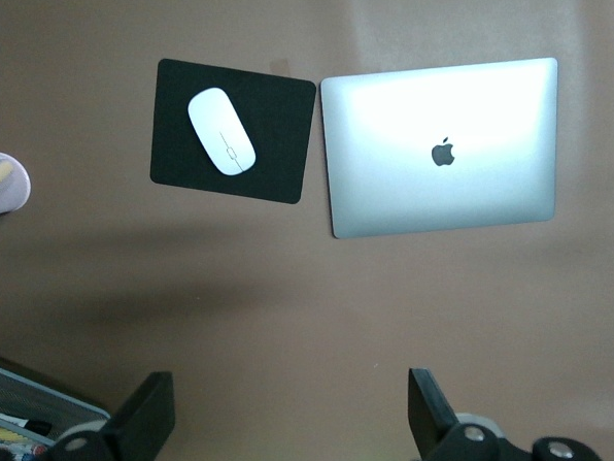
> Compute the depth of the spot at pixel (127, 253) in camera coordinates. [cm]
56.8 cm.
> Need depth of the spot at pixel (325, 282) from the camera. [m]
0.566 m.
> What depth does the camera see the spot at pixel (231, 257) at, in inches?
22.2 in.
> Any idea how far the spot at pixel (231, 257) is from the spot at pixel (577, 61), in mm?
521 mm.
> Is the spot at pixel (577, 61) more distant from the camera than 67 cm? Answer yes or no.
No.
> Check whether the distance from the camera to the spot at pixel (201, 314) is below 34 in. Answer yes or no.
Yes.
